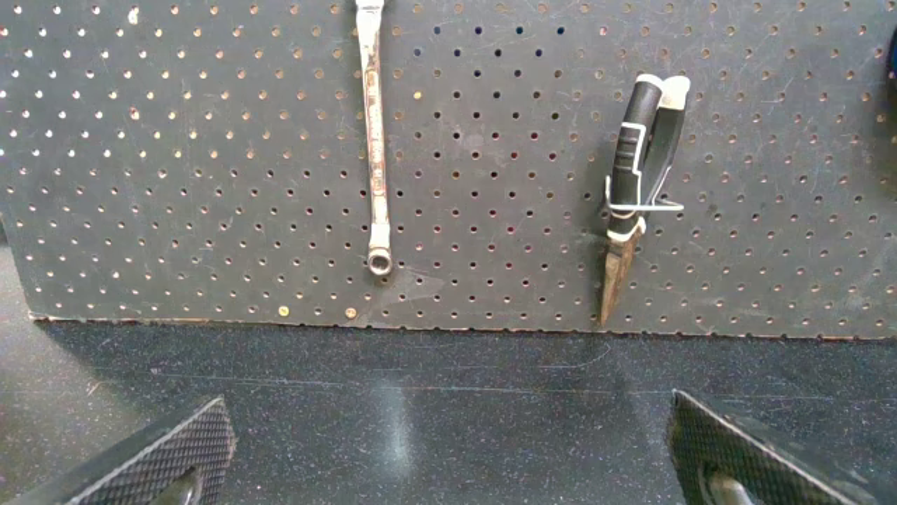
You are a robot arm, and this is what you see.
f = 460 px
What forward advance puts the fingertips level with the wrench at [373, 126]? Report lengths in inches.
9
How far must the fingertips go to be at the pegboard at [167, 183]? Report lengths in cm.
31
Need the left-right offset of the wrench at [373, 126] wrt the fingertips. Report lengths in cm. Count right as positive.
-6
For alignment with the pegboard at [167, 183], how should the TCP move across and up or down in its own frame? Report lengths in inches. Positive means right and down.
[-8, 1]
